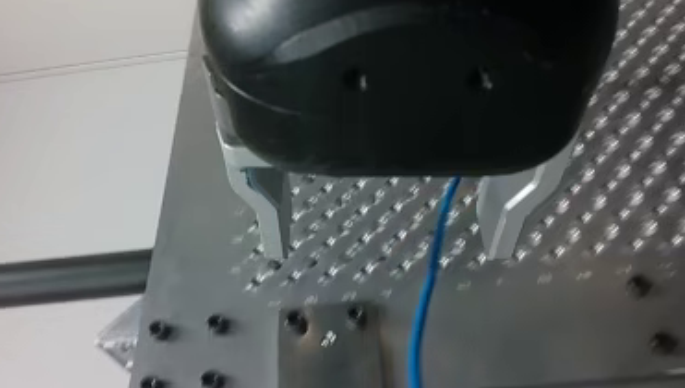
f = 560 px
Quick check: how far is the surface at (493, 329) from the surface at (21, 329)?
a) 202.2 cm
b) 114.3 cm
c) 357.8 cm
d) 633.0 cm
b)

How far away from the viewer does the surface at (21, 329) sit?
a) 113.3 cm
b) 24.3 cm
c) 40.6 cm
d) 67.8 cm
a)

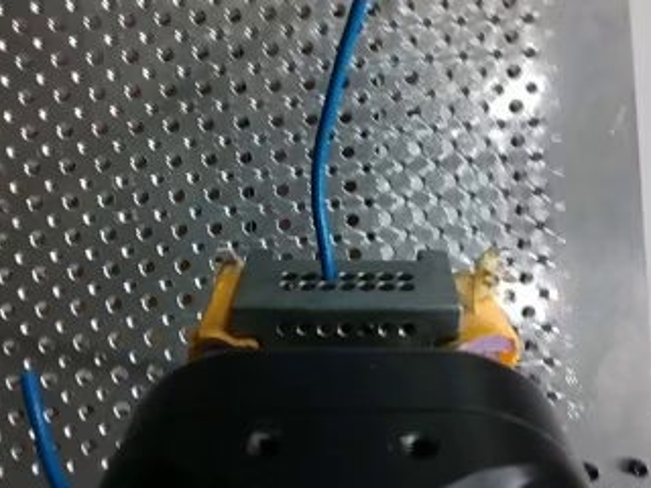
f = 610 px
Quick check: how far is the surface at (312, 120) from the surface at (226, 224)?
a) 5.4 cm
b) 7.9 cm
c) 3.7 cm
b)

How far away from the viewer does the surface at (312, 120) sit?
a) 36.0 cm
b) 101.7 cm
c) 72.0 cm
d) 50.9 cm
a)

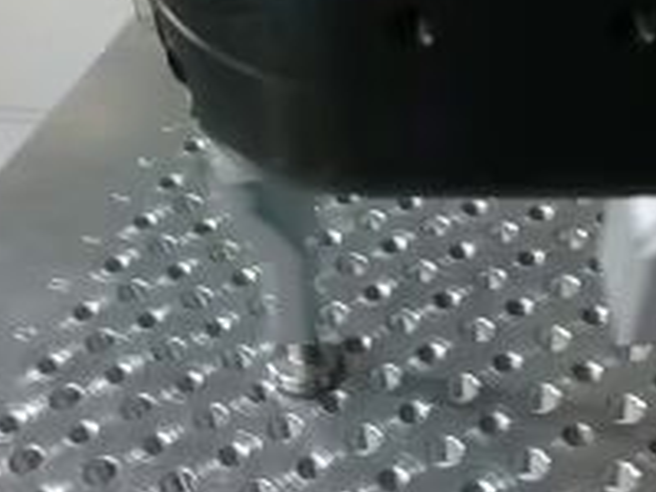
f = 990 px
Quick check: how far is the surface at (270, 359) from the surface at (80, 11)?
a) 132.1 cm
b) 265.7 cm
a)

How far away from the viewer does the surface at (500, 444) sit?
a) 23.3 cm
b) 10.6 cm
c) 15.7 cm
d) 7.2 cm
a)

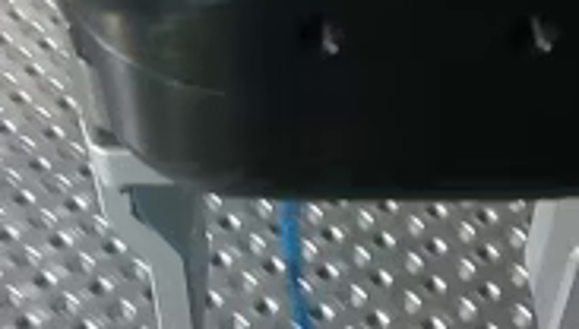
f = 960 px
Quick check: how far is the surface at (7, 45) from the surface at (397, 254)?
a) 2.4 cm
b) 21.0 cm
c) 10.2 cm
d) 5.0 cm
b)

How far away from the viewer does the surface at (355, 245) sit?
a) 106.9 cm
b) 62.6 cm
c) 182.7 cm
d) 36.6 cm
d)

